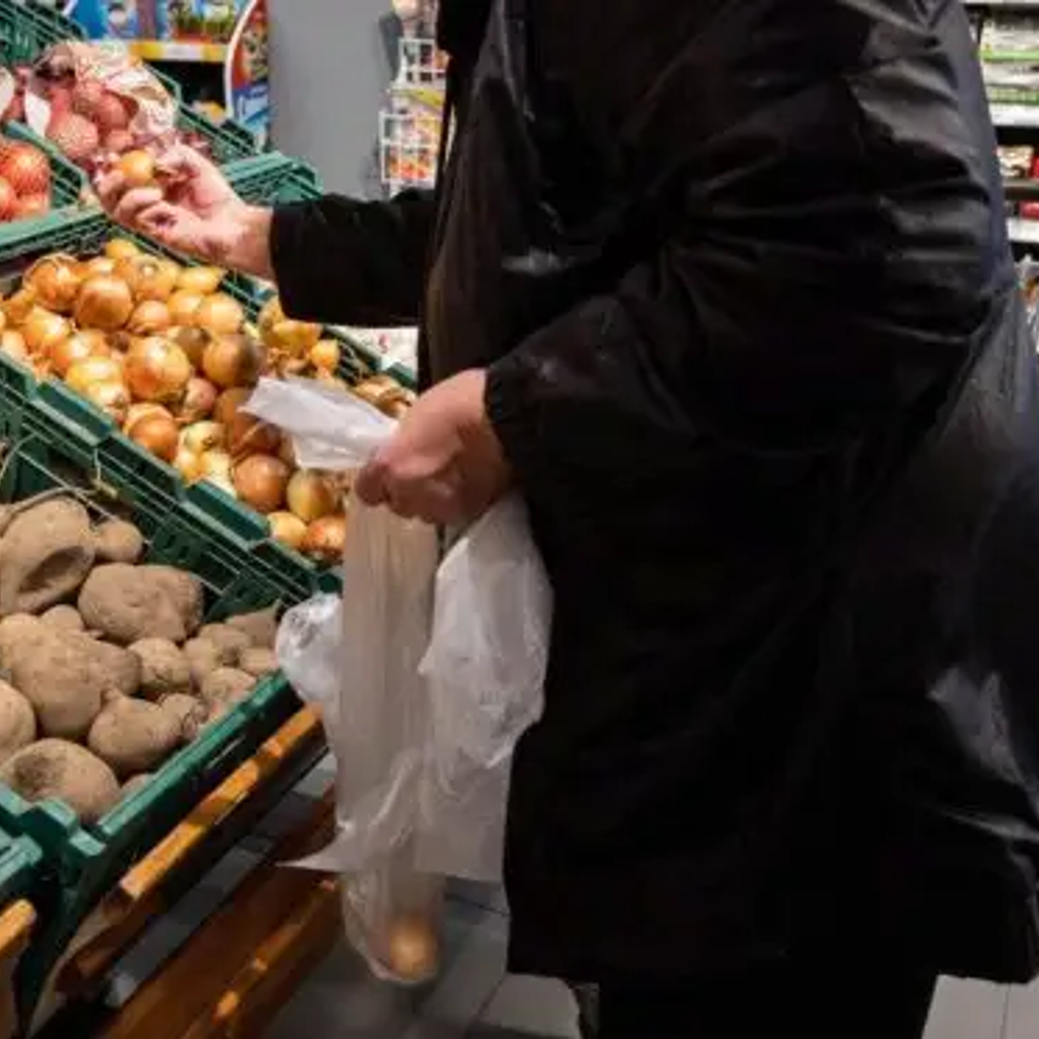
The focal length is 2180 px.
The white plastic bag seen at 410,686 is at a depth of 4 feet.
